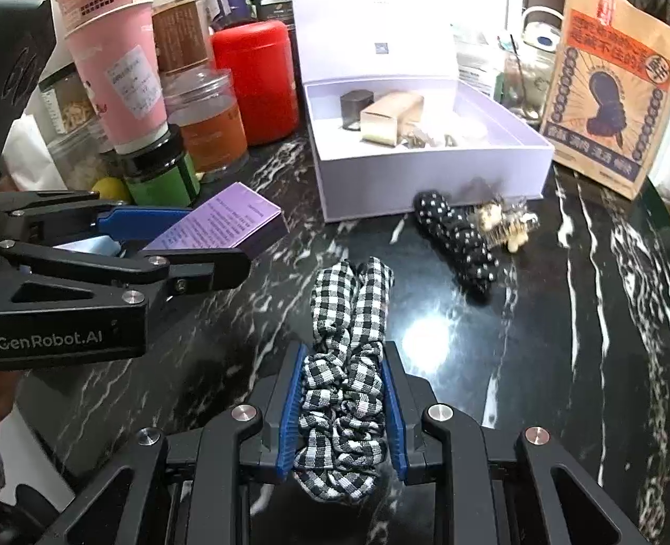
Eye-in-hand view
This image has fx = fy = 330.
> Okay, the surface at (x=494, y=445) versus the surface at (x=192, y=51): which one's closer to the camera? Tell me briefly.
Should be the surface at (x=494, y=445).
> Okay, the surface at (x=320, y=382) versus the surface at (x=517, y=477): which one's closer to the camera? Tell me briefly.
Should be the surface at (x=517, y=477).
> Okay, the surface at (x=240, y=381) versus the surface at (x=177, y=93): which one's closer to the camera? Tell me briefly.
Should be the surface at (x=240, y=381).
> Can you estimate how far the surface at (x=177, y=93) is from the surface at (x=406, y=341)? Tell me briefly.
About 0.304 meters, straight-line.
> I need the actual distance from the surface at (x=320, y=382) to the surface at (x=494, y=445), not the on-screen one. Tell me briefly.
It's about 0.056 meters.
